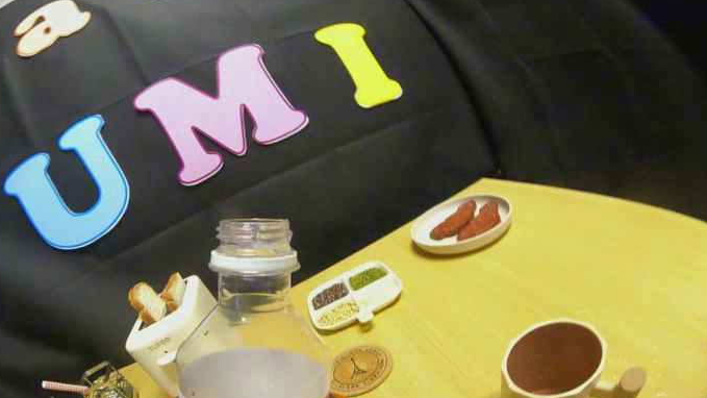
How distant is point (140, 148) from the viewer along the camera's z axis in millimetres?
652

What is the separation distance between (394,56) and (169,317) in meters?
0.969

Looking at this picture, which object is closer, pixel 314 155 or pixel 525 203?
pixel 525 203

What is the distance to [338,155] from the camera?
0.851 m

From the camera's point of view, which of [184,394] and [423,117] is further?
[423,117]

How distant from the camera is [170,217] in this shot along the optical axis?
0.672 metres

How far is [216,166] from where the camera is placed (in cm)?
72.2

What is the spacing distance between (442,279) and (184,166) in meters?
0.589

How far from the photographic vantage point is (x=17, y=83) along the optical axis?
512 millimetres

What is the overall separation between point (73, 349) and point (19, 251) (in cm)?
31.6

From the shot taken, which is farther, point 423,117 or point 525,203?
point 423,117

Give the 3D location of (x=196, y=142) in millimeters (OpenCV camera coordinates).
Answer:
(-343, -160, 707)

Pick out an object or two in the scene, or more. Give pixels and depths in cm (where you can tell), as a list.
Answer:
- white toaster (168, 329): 34.3 cm
- cream cup (553, 383)
- clear bottle (252, 391)
- round brown coaster (361, 369): 35.3 cm

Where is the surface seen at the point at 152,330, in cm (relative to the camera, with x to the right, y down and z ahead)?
(-24.9, 18.7, 34.4)

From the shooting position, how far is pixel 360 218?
868mm

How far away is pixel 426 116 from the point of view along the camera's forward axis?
984 mm

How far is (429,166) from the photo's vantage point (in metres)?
0.975

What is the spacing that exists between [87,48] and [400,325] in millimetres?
986
